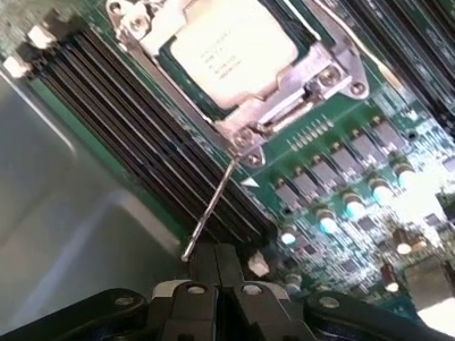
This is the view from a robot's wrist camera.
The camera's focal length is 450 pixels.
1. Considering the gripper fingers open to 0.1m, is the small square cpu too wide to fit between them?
No.
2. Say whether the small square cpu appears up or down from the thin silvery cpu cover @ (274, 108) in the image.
Up.
